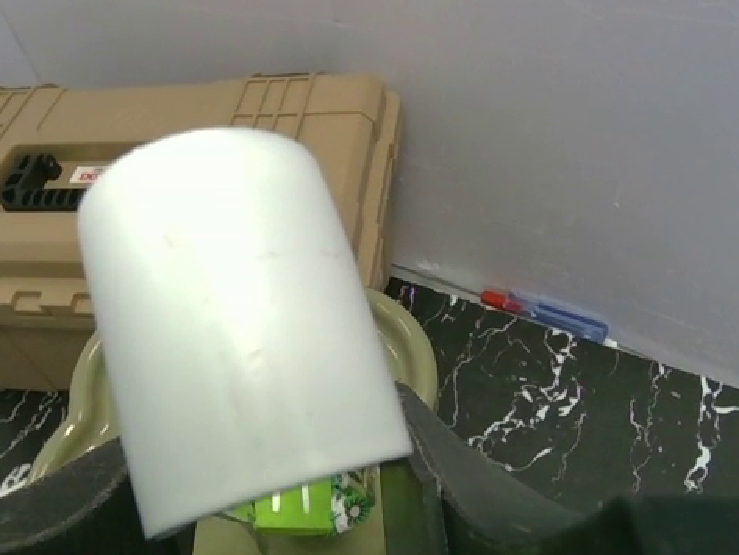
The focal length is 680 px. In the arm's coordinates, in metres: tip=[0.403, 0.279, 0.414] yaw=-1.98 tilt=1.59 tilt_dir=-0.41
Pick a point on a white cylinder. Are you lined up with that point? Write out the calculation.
White cylinder: pixel (246, 363)
Spot straight below the gripper: (292, 396)
Gap right in the image ≈ 0.003 m
Gap up in the image ≈ -0.025 m (measured in the arm's xy plane; from this camera angle, the point appears above the landing spot)
Image right, in the arm's axes = (cos(yaw), sin(yaw)) = (cos(-1.98), sin(-1.98)) = (-0.398, -0.917)
Image up, in the arm's axes = (-sin(yaw), cos(yaw)) = (0.917, -0.398)
Move = gap right × image right + gap up × image up = 0.003 × (-0.398, -0.917) + (-0.025) × (0.917, -0.398) = (-0.024, 0.007) m
New position = tip + move = (0.403, 0.279) + (-0.024, 0.007) = (0.379, 0.286) m
Length of the move = √((-0.024)² + 0.007²) = 0.025 m
Lined up (within 0.02 m)? 0.025 ≥ 0.02, so no
